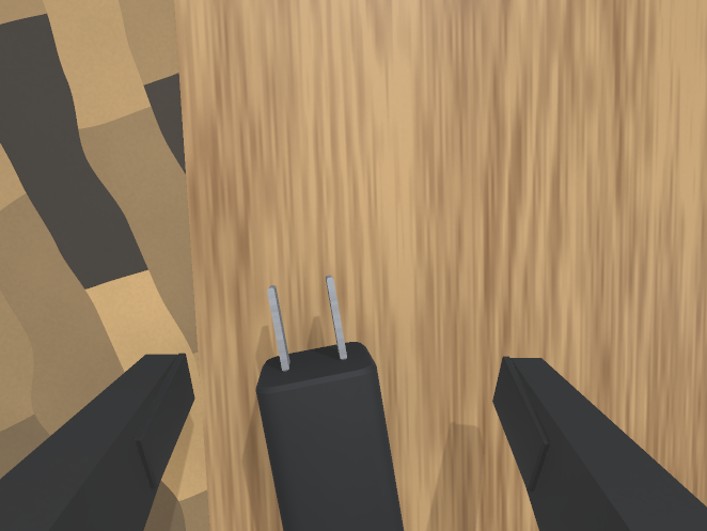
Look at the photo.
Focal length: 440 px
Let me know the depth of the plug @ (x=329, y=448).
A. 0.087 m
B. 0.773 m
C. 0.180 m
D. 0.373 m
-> A.
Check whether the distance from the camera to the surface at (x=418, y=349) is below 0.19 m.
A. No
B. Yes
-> B.
